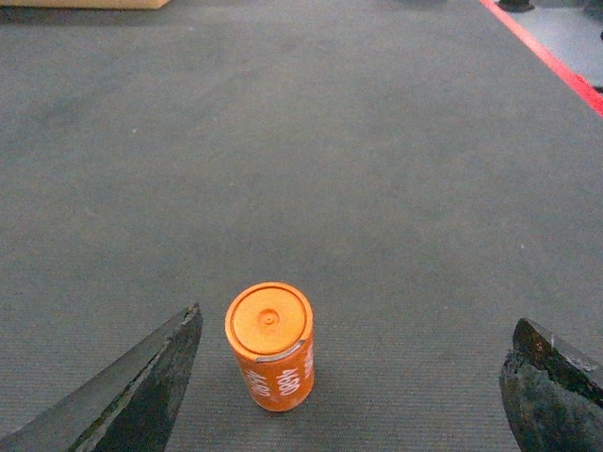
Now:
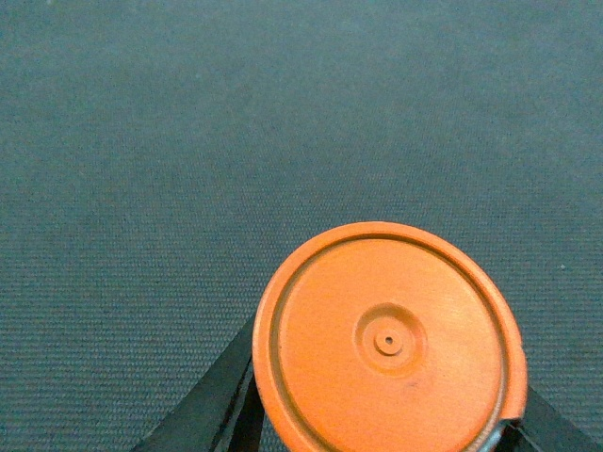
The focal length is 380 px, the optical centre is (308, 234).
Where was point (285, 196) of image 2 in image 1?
[284, 262]
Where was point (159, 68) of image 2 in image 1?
[204, 177]
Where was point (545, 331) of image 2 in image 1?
[428, 341]
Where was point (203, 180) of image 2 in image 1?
[234, 251]
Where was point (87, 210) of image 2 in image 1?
[163, 268]
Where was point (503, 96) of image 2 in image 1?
[427, 202]
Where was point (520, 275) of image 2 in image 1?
[419, 310]
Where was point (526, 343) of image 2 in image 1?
[417, 347]
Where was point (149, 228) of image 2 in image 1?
[202, 279]
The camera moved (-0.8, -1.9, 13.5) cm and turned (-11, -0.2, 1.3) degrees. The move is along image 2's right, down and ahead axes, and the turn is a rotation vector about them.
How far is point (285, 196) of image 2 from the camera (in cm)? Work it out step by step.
Match in image 1: (284, 262)
Lens distortion: small
Without the rotation = (284, 262) rotated by (11, 0.2, -1.3) degrees = (285, 189)
Disparity in y = 189 - 196 = -7 px, too small to triangulate
Depth by eye ≈ 21.0 cm
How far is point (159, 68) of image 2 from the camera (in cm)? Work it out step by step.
Match in image 1: (204, 177)
Lens distortion: small
Without the rotation = (204, 177) rotated by (11, 0.2, -1.3) degrees = (198, 102)
Disparity in x = 198 - 159 = 39 px
Pixels from centre = 198 - 308 = -110 px
Depth = (focal length * move right - pixels from centre * move ahead) / disparity = (380 * (-0.8) - (-110) * 13.5) / 39 = (-304 - (-1485)) / 39 = 1181 / 39 = 30.3 cm
